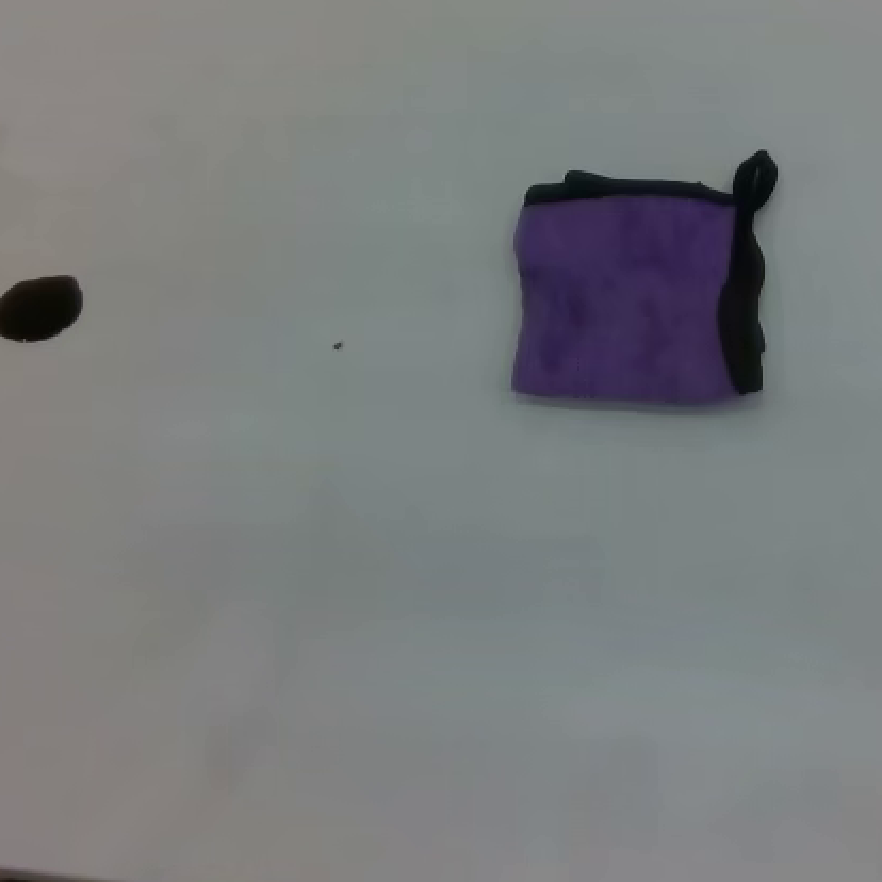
If the stain stays put and the rag is nudged so they touch, which way is the rag nudged, right or left, as the camera sees it? Return JSON.

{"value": "left"}

If a robot told to pick up whichever of the rag or the stain is on the left grabbed the wrong one, which did it grab? Return JSON.

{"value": "the rag"}

Suppose the rag exactly fills one box and the stain exactly fills another. Which box holds the stain, the smaller box or the bigger box? Return JSON.

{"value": "the smaller box"}

Held up at the same distance, which would hide a larger area of the wall behind it, the stain or the rag? Return JSON.

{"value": "the rag"}

